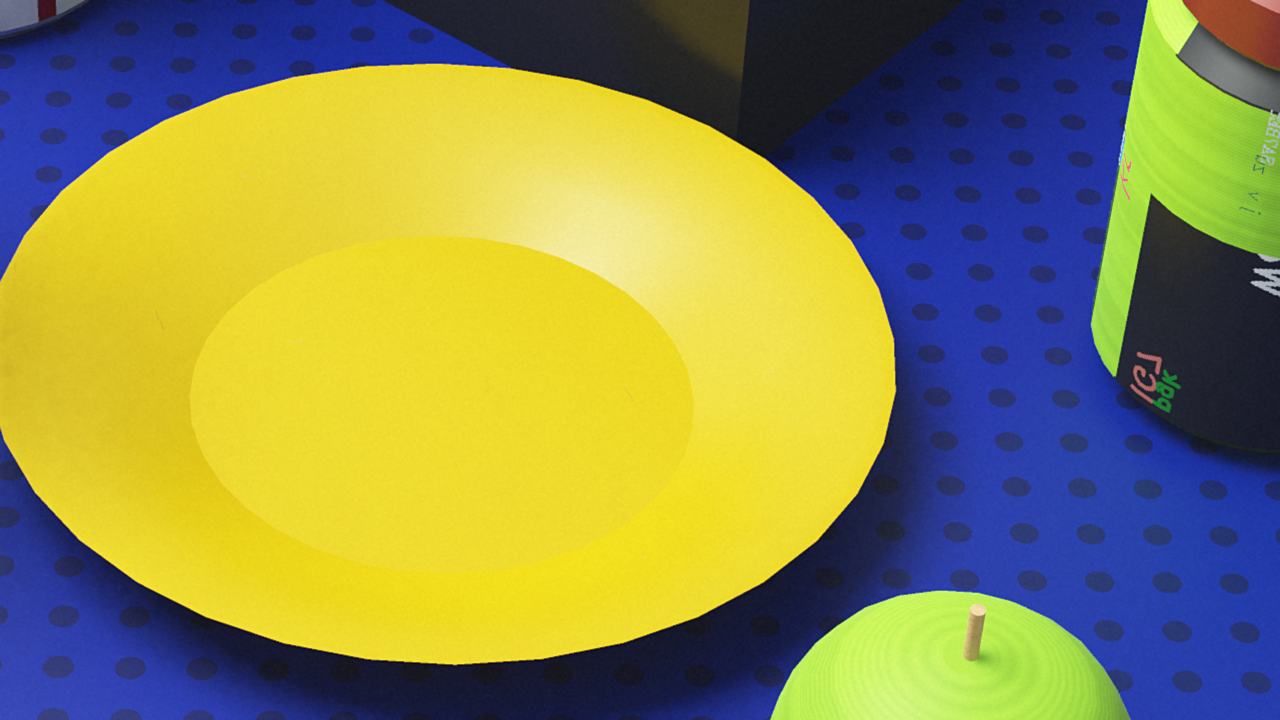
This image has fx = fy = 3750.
Q: If I drew a straight line from the spot at [958, 440] to the plate located at [442, 363], how long would it be? [centimeters] A rough figure will do.
A: 10 centimeters
Q: Guess how far the plate located at [442, 363] is from the lens. [centimeters] A rough figure will do.
A: 71 centimeters
Q: Work out how far the spot at [283, 609] is from the camera's viewpoint. [centimeters] A rough figure will do.
A: 64 centimeters
